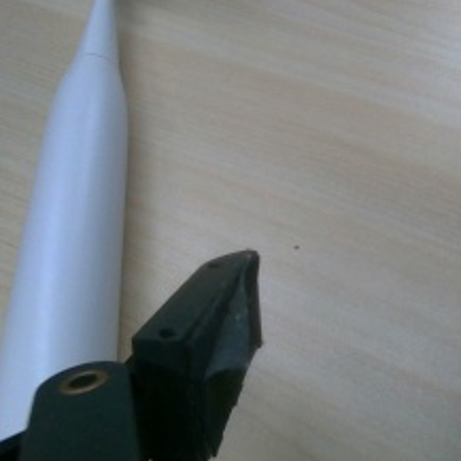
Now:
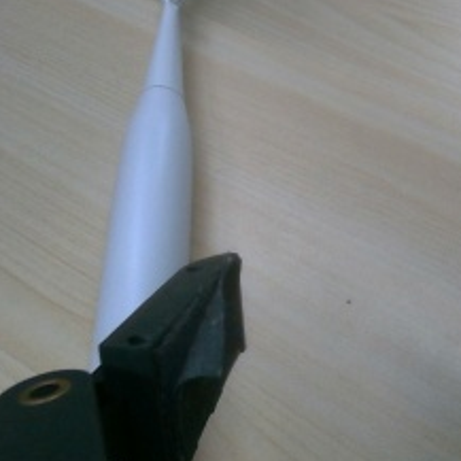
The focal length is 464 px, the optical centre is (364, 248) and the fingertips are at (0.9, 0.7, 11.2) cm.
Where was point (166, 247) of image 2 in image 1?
[99, 212]
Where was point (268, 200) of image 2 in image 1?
[210, 159]
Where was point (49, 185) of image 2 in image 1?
out of view
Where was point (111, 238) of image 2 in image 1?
[34, 206]
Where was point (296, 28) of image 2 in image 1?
[239, 8]
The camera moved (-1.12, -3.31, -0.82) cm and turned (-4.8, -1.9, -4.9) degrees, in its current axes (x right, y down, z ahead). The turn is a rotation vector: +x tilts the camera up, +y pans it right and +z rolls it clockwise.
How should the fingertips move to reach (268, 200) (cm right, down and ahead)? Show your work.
Same point in image 1: (210, 159)
Lens distortion: small
Corrected for the turn = (210, 159) rotated by (4.8, 1.9, 4.9) degrees = (234, 107)
Parallax in y = 107 - 200 = -93 px
Pixels from centre = 107 - 248 = -141 px
Depth = (focal length · move down - pixels from centre · move ahead) / parallax = (464 · (-3.31) - (-141) · (-0.82)) / (-93) = (-1535.84 - 115.62) / (-93) = -1651.46 / (-93) = 17.8 cm
Right of the camera = (x - centre x) · depth / focal length = (268 - 364) · 17.8 / 464 = -3.7 cm
Down from the camera = (y - centre y) · depth / focal length = (200 - 248) · 17.8 / 464 = -1.8 cm
From the fingertips = (right, down, depth) - fingertips = (-3.7, -1.8, 17.8) - (0.9, 0.7, 11.2) = (-4.6, -2.5, 6.6) cm
If I closed now, would that point be between the fingertips? no
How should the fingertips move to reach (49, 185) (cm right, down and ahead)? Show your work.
Same point in image 1: out of view, so can't triangulate
Depth ≈ 18.0 cm
Right of the camera ≈ -12.4 cm
Down from the camera ≈ -2.4 cm
From the fingertips = (right, down, depth) - fingertips = (-12.4, -2.4, 18.0) - (0.9, 0.7, 11.2) = (-13.3, -3.1, 6.8) cm
If I closed now, would that point be between the fingertips? no
